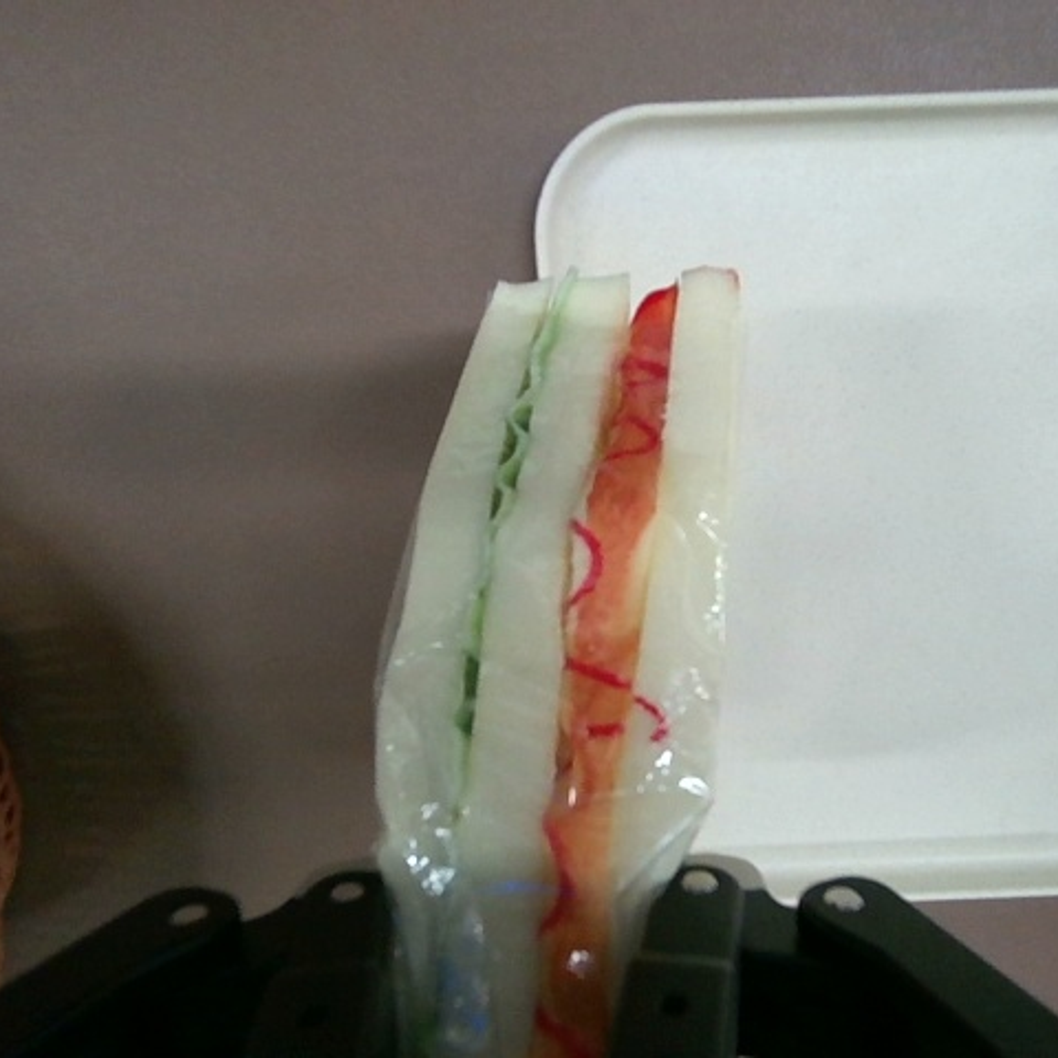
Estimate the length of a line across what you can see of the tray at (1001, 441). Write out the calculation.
Physical size ≈ 27.4 cm
Edges: (941, 98), (972, 895)
Apparent size = √((972 - 941)² + (895 - 98)²) = 798 px
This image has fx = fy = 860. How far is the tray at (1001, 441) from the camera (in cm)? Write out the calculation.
Depth = focal length · physical size / apparent size = 860 · 27.4 / 798 = 29.5 cm
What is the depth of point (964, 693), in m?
0.30
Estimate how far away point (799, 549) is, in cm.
28.3
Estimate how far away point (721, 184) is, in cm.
24.8
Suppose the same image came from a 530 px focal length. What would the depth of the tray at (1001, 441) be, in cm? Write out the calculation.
Depth = focal length · physical size / apparent size = 530 · 27.4 / 798 = 18.2 cm
